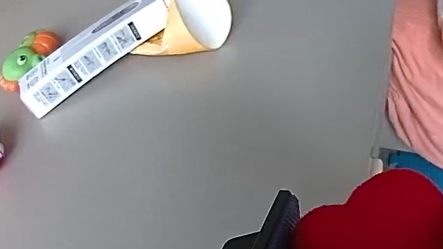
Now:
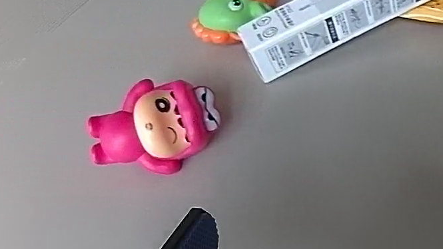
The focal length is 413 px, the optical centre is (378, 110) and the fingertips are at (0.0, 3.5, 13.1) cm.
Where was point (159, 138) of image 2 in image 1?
out of view
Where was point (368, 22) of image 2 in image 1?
[101, 64]
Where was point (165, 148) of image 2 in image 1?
out of view
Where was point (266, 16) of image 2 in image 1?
[35, 68]
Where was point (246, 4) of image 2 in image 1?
[29, 58]
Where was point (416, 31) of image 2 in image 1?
[144, 63]
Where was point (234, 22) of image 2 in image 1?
[20, 74]
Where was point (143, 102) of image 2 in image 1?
out of view
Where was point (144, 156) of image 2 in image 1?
out of view
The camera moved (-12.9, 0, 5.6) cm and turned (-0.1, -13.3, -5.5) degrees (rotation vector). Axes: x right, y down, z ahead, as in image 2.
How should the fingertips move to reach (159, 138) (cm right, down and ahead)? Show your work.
Match in image 1: out of view, so can't triangulate
Depth by eye ≈ 16.3 cm
Right of the camera ≈ -9.6 cm
Down from the camera ≈ 1.2 cm
Offset = (right, down, depth) - fingertips = (-9.6, 1.2, 16.3) - (0.0, 3.5, 13.1) = (-9.6, -2.3, 3.2) cm
Would the fingertips close on that exact spot? no
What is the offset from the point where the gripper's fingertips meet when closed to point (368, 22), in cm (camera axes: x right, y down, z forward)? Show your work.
Match in image 1: (101, 64)
Lens distortion: too large to triangulate
Depth by eye ≈ 23.4 cm
Right of the camera = (x - centre x) * depth / focal length = (368 - 378) * 23.4 / 413 = -0.6 cm
Down from the camera = (y - centre y) * depth / focal length = (22 - 110) * 23.4 / 413 = -5.0 cm
Offset = (right, down, depth) - fingertips = (-0.6, -5.0, 23.4) - (0.0, 3.5, 13.1) = (-0.6, -8.5, 10.3) cm
Would the fingertips close on that exact spot? no
